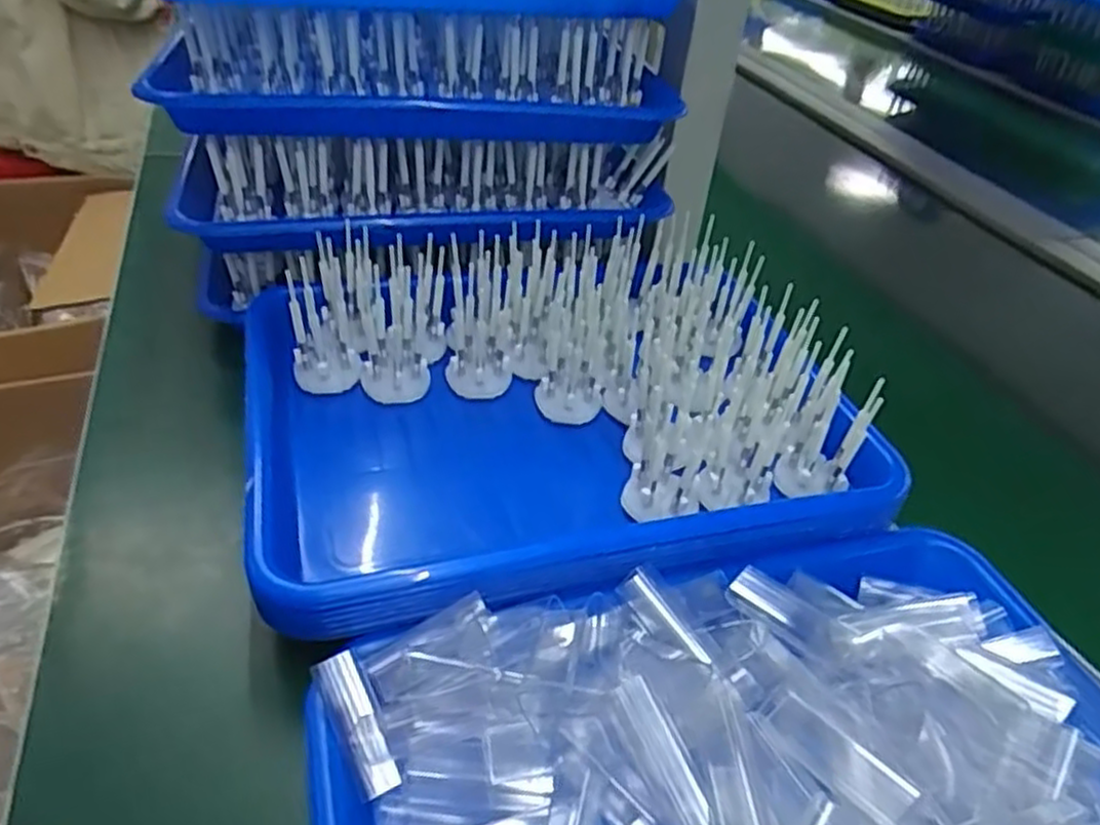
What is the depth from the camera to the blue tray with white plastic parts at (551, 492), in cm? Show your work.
Opposite edges: (245, 363), (895, 518)
Actual size across the view ≈ 38.1 cm
Size in the image = sqrt((895 - 245)^2 + (518 - 363)^2) = 668 px
Focal length ≈ 760 px
Depth = focal length * actual size / size in the image = 760 * 38.1 / 668 = 43.3 cm
